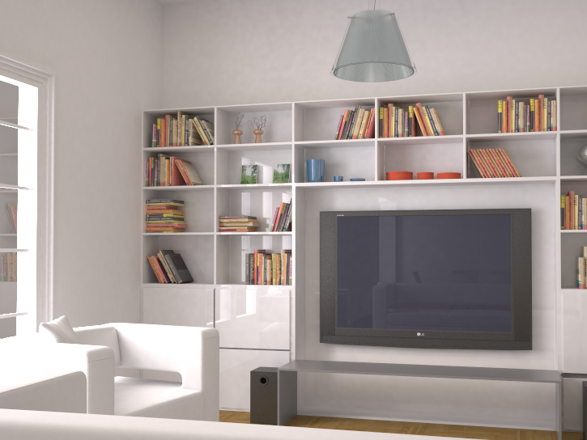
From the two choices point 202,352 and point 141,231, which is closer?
point 202,352

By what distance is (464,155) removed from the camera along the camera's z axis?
17.4ft

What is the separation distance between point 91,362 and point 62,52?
8.62 ft

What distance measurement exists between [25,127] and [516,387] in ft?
13.1

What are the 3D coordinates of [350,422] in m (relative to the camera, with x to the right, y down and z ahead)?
(0.43, 1.53, 5.35)

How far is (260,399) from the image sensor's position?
5.35 meters

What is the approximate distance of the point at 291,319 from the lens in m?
5.67

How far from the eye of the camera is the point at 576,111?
535 centimetres

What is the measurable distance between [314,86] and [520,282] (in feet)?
7.66

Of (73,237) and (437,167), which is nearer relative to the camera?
(73,237)

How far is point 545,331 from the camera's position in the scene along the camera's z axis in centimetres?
536

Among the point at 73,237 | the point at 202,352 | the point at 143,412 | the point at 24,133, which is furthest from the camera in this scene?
the point at 73,237

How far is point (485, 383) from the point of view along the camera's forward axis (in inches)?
215

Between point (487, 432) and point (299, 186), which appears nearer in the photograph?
point (487, 432)

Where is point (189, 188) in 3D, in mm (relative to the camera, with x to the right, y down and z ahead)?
(-862, -264, 5992)

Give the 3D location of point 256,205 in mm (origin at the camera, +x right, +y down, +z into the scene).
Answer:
(-313, -126, 6100)

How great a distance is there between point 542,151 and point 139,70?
3.34m

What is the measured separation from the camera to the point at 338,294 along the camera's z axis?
5770 mm

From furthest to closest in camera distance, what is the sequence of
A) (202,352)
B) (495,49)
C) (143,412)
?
(495,49) > (202,352) > (143,412)

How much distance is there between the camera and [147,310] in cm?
604

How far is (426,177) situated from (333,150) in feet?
2.78

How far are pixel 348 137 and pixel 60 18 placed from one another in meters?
2.26

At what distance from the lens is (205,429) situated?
1767mm
